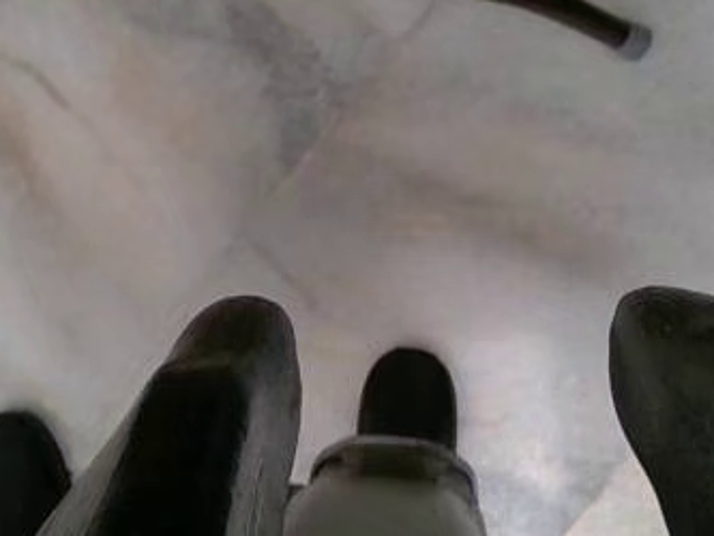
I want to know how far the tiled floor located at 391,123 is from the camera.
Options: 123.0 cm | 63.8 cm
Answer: 63.8 cm
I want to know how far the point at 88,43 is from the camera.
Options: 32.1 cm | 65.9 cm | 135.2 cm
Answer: 65.9 cm
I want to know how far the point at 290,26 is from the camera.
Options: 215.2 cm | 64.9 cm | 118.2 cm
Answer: 64.9 cm
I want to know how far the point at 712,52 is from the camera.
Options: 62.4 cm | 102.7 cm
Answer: 62.4 cm
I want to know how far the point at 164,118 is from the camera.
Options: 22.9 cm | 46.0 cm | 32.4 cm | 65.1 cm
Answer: 65.1 cm
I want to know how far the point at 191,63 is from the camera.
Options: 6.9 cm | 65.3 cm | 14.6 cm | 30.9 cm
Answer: 65.3 cm
